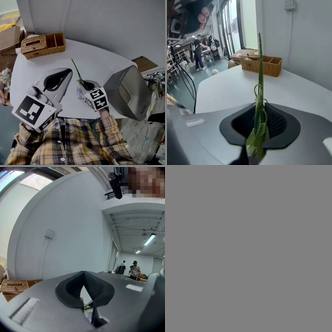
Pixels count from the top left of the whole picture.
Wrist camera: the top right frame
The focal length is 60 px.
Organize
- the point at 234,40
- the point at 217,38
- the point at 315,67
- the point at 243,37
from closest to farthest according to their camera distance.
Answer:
the point at 315,67 → the point at 243,37 → the point at 234,40 → the point at 217,38

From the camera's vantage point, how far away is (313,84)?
0.782 feet

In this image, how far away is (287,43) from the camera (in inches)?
14.45

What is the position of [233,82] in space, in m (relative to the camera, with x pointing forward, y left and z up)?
(0.398, 0.101, -0.001)

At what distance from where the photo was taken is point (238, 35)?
143.6cm

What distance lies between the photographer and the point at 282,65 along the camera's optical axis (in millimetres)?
513

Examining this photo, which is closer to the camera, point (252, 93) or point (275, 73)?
point (252, 93)

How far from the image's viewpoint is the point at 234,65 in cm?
78.0

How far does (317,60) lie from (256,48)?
1150 mm

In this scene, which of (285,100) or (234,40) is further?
(234,40)

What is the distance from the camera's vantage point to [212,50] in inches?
118.94

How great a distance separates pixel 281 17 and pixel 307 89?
0.559m

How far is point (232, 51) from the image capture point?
7.358 ft

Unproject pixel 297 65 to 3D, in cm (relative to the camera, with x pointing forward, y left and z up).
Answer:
(38.8, -39.1, 13.4)

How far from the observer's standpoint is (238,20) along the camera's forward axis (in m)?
1.035

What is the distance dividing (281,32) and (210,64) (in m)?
3.706

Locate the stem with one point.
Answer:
[260, 66]

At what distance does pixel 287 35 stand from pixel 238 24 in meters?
1.415
